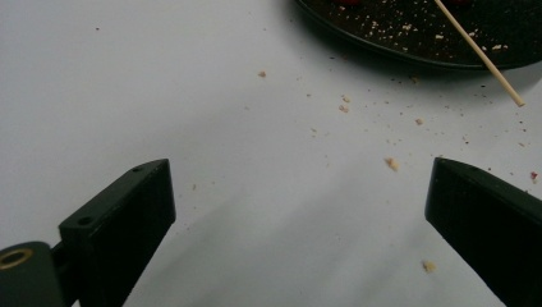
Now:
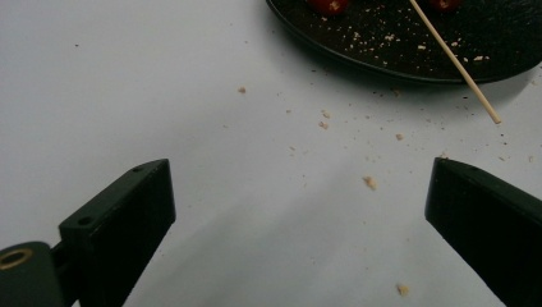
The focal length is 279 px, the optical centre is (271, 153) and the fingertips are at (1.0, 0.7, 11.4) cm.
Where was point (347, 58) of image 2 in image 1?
[367, 42]
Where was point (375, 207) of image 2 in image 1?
[397, 187]
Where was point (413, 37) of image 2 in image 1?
[430, 28]
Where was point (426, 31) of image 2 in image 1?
[443, 21]
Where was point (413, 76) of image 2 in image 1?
[434, 61]
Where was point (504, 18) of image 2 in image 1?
[520, 11]
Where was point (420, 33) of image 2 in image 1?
[437, 24]
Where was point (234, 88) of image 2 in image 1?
[252, 73]
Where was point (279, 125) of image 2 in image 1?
[299, 109]
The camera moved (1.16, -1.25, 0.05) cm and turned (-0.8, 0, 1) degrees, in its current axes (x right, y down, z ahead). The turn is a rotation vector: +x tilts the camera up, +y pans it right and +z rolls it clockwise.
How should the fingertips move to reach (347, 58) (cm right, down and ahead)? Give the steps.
Match in image 1: (367, 42)
Lens distortion: small
With the camera's turn undone = (367, 42) rotated by (0.8, 0, -1) degrees = (366, 36)
Disparity in y = 36 − 58 = -22 px
Pixels from centre = 36 − 153 = -117 px
Depth = (focal length × move down − pixels from centre × move ahead) / disparity = (279 × (-1.25) − (-117) × 0.05) / (-22) = (-348.75 − (-5.85)) / (-22) = -342.9 / (-22) = 15.6 cm
Right of the camera = (x − centre x) × depth / focal length = (347 − 271) × 15.6 / 279 = 4.2 cm
Down from the camera = (y − centre y) × depth / focal length = (58 − 153) × 15.6 / 279 = -5.3 cm
Offset = (right, down, depth) − fingertips = (4.2, -5.3, 15.6) − (1.0, 0.7, 11.4) = (3.2, -6.0, 4.2) cm
Between the fingers? no
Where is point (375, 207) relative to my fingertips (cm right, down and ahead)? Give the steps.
Match in image 1: (397, 187)
Lens distortion: small
With the camera's turn undone = (397, 187) rotated by (0.8, 0, -1) degrees = (397, 181)
Disparity in y = 181 − 207 = -26 px
Pixels from centre = 181 − 153 = 28 px
Depth = (focal length × move down − pixels from centre × move ahead) / disparity = (279 × (-1.25) − 28 × 0.05) / (-26) = (-348.75 − 1.4) / (-26) = -350.15 / (-26) = 13.5 cm
Right of the camera = (x − centre x) × depth / focal length = (375 − 271) × 13.5 / 279 = 5.0 cm
Down from the camera = (y − centre y) × depth / focal length = (207 − 153) × 13.5 / 279 = 2.6 cm
Offset = (right, down, depth) − fingertips = (5.0, 2.6, 13.5) − (1.0, 0.7, 11.4) = (4.0, 1.9, 2.1) cm
Between the fingers? no
